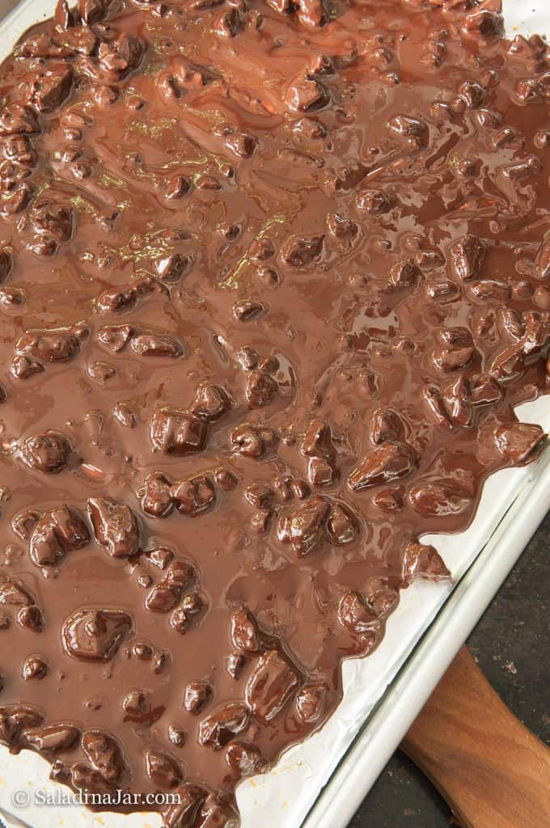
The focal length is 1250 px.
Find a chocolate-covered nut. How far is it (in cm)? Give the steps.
Position in the image: (270, 686)
Endpoints: (260, 720), (279, 653)
Span in the image = √((279 − 260)² + (720 − 653)²) = 70 px
Actual span ≈ 2.4 cm
Depth = focal length × actual span / span in the image = 1250 × 2.4 / 70 = 42.9 cm
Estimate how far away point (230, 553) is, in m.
0.447
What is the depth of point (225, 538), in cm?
44.8
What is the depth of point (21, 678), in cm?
43.1
